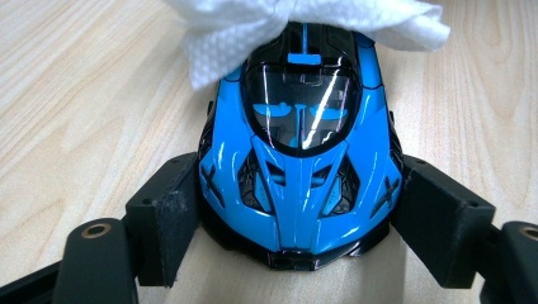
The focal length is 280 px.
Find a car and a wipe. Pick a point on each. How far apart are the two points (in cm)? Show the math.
Car: at (301, 162), depth ≈ 7.8 cm
Wipe: at (230, 25), depth ≈ 8.5 cm
Gap across the image ≈ 4.7 cm
Depth gap = 8.5 - 7.8 = 0.7 cm
Distance = √(gap across the image² + depth gap²) = √(4.7² + 0.7²) = 4.8 cm
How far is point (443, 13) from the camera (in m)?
0.163
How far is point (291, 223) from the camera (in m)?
0.073
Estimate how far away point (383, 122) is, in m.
0.084
